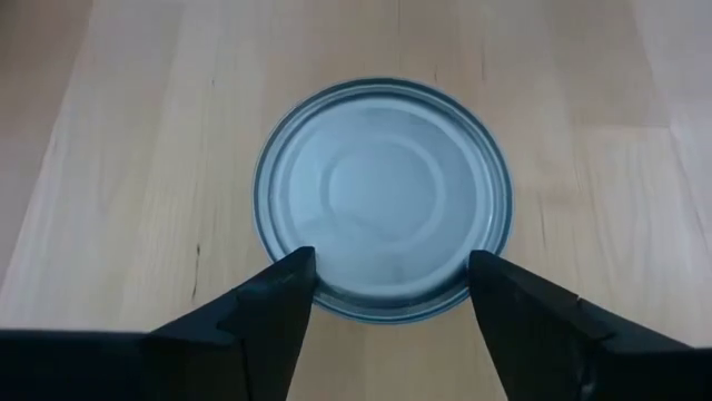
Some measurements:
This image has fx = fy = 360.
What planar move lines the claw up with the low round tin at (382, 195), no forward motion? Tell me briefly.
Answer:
Shift 3 mm left and 19 mm up.
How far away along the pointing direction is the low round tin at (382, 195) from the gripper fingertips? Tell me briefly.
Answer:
The low round tin at (382, 195) is 12 mm ahead.
